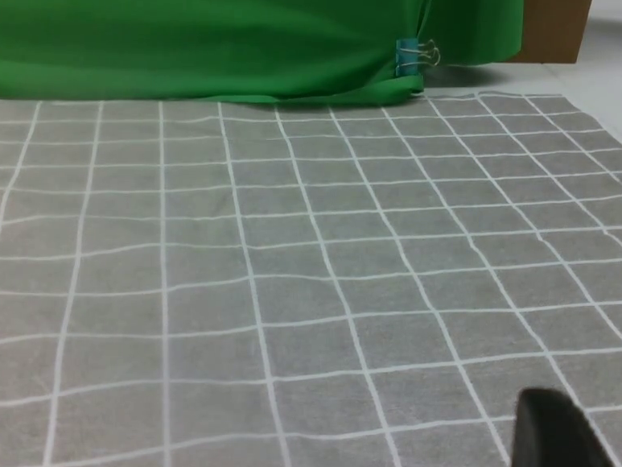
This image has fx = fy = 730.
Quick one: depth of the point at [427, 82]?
About 0.658 meters.
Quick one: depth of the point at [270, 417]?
About 0.298 meters.
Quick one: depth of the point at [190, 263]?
About 0.393 meters.
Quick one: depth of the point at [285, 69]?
About 0.604 meters.
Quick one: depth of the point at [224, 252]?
About 0.403 meters.
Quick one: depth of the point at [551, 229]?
About 0.439 meters.
